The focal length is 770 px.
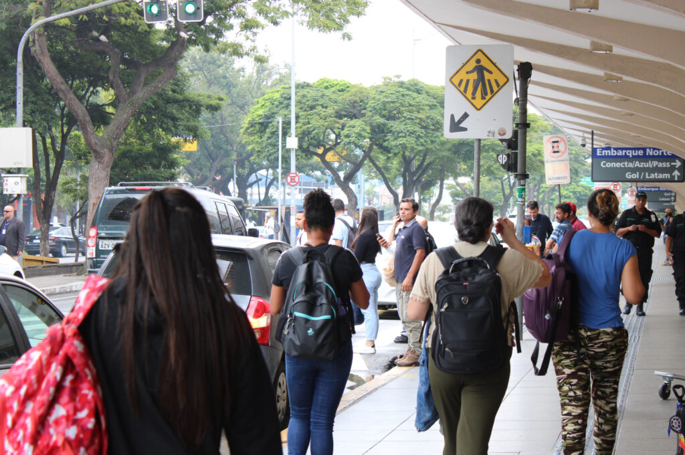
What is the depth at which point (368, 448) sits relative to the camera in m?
5.66

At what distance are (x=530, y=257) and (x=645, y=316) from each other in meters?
9.60

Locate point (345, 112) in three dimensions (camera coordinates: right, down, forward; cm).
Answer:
(17, -666, 4491)

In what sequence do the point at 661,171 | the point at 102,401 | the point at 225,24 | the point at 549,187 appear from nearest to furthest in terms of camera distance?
the point at 102,401 → the point at 661,171 → the point at 225,24 → the point at 549,187

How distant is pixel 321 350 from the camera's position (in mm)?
4176

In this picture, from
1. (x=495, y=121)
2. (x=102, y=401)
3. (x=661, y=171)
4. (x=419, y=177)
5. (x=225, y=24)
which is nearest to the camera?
(x=102, y=401)

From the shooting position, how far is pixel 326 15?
26.4 m

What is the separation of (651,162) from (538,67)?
5.87 metres

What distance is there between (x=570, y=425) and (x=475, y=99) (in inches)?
142

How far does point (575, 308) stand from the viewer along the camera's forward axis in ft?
15.5

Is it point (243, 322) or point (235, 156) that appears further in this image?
point (235, 156)

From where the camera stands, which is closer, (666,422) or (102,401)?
(102,401)

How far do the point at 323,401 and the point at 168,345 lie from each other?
2.57m

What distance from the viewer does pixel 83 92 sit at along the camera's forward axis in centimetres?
2894

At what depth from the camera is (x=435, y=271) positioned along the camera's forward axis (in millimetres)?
4039

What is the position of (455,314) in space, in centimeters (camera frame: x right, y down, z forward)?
(55, 42, 377)

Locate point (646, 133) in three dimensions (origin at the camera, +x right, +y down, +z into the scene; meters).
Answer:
(7.39, -2.28, 18.78)

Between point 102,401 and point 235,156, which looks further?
point 235,156

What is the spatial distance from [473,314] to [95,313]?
2.24 m

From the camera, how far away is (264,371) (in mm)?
2055

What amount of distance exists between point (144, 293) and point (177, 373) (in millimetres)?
210

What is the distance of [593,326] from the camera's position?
4.70 meters

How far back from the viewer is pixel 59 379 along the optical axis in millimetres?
1766
